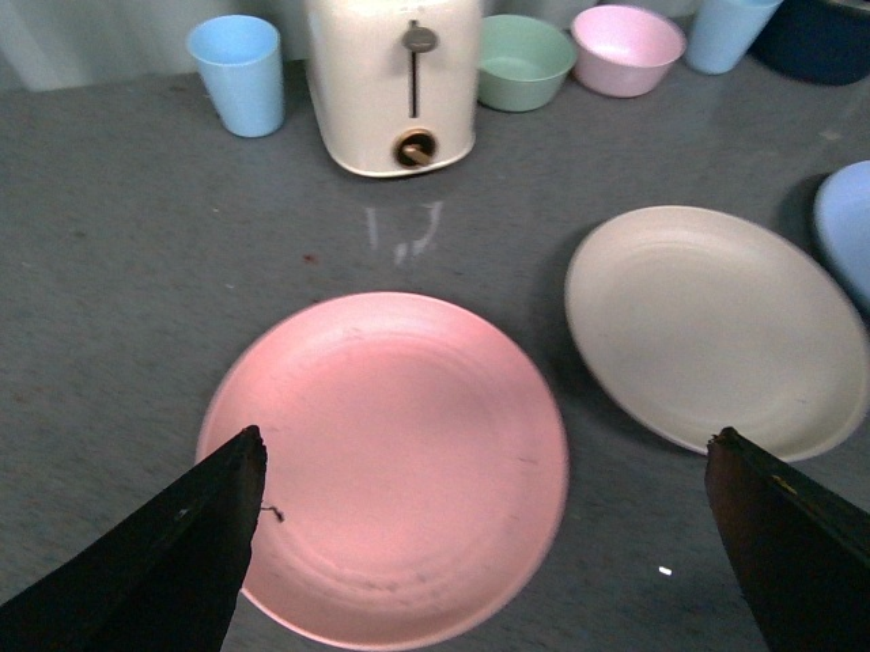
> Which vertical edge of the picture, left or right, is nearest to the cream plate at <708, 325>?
Right
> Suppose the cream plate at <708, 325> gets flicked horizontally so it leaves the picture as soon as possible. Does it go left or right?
Right
